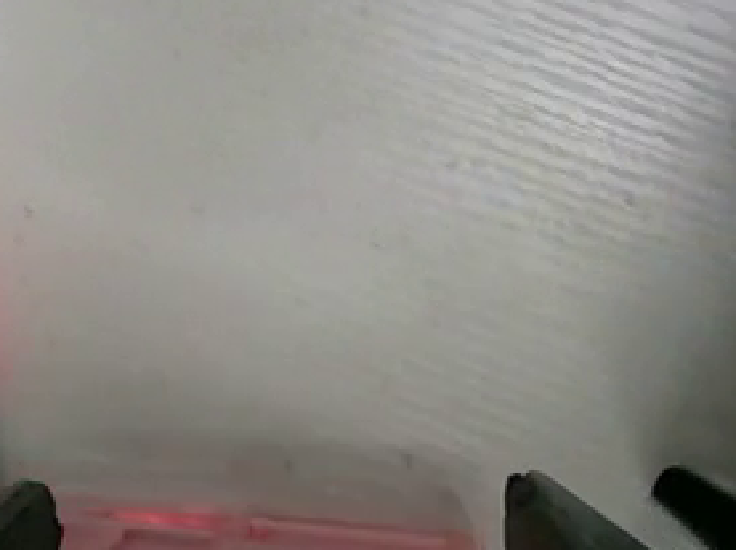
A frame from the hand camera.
### Say the depth of the surface at (142, 229). [inches] Number only.
7.3

### Estimate the distance between the camera and the surface at (174, 81). [inches] Number only.
7.3

### How far back from the lens is the surface at (41, 73) (inches)? Number only.
7.4

